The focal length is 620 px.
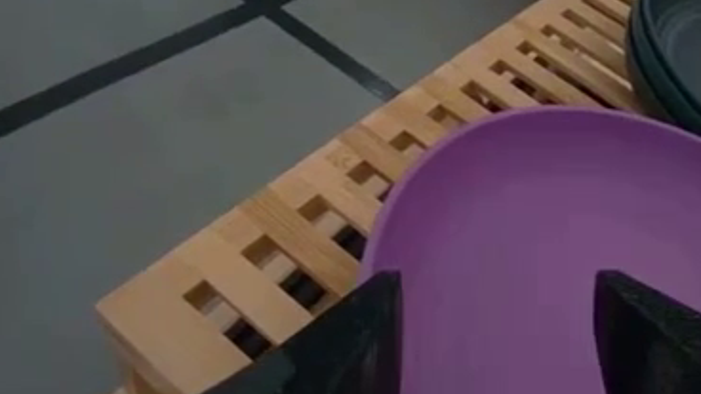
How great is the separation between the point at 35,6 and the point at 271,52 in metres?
0.575

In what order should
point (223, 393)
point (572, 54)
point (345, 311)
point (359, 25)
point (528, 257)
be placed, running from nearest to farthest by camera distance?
point (223, 393) → point (345, 311) → point (528, 257) → point (572, 54) → point (359, 25)

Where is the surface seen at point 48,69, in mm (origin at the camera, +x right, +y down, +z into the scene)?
(-680, -292, 1537)

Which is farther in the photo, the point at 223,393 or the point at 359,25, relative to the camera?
the point at 359,25

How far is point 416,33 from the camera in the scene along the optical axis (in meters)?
1.871

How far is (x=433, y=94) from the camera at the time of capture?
0.282 meters

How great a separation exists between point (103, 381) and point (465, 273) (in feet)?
3.449

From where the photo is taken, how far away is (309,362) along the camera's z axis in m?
0.072

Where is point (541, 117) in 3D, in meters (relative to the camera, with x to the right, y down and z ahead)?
(0.070, -0.029, 0.218)

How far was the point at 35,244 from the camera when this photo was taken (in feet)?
4.097

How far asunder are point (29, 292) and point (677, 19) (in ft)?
3.858

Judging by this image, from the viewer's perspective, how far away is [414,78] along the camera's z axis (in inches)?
68.34

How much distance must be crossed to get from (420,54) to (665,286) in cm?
166.5

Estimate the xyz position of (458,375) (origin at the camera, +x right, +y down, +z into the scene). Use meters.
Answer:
(0.031, 0.051, 0.174)

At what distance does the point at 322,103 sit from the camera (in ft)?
5.272

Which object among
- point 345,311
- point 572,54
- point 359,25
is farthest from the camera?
point 359,25

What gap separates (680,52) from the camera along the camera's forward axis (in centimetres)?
29.1

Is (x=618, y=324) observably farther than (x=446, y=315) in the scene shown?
No

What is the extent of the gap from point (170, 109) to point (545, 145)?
1.387 metres

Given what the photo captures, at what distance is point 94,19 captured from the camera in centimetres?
166.7

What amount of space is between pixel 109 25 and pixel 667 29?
160.4cm

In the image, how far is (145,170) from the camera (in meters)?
1.392

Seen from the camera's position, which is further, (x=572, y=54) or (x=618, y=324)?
(x=572, y=54)
